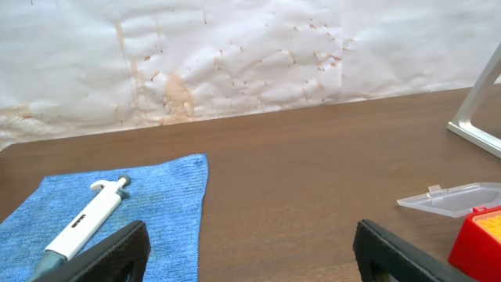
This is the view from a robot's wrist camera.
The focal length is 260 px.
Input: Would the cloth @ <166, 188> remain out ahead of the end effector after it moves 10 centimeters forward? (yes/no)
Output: yes
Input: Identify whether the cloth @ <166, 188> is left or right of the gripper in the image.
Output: left
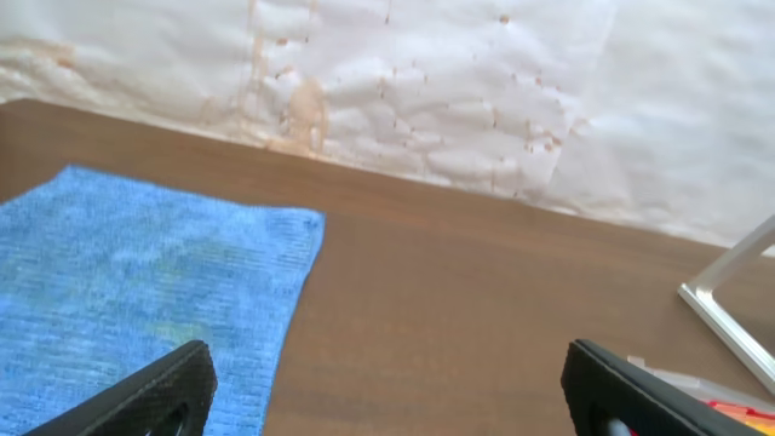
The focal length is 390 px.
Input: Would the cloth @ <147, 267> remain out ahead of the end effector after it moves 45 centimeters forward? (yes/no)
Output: no
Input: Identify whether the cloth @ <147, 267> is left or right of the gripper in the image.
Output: left
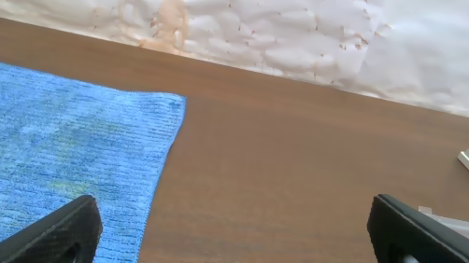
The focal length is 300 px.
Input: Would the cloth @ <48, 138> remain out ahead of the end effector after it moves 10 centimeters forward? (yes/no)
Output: yes
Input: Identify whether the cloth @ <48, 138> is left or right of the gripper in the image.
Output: left
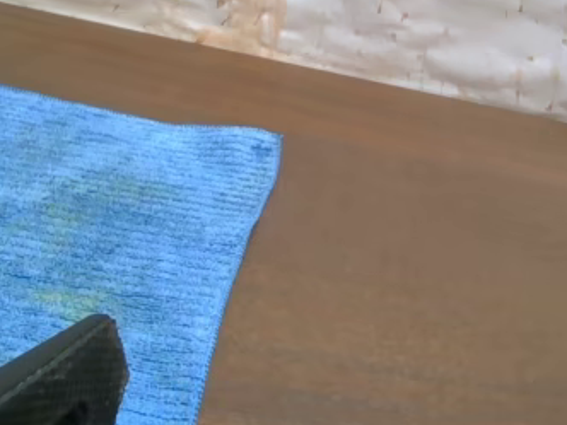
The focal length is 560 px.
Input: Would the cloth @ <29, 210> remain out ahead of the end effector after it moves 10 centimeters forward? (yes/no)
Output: yes
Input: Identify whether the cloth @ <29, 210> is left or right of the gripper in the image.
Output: left
